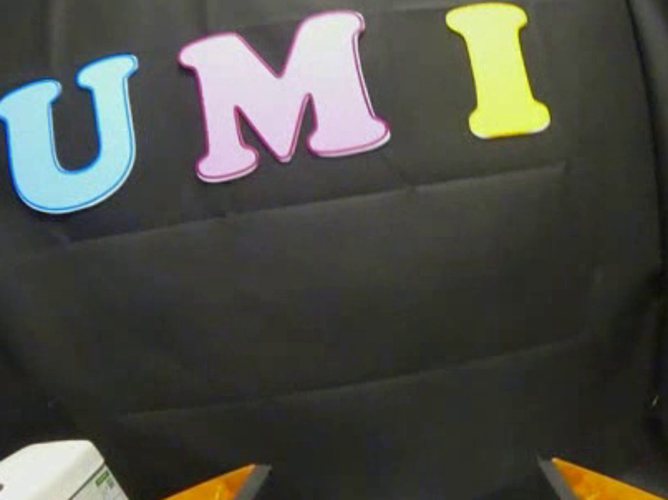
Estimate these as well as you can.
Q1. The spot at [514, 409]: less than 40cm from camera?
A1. No

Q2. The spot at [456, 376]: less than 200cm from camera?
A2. Yes

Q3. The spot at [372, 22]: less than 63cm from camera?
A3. No

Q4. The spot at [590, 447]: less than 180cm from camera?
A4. Yes

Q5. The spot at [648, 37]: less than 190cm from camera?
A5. Yes

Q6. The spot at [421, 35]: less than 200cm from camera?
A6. Yes

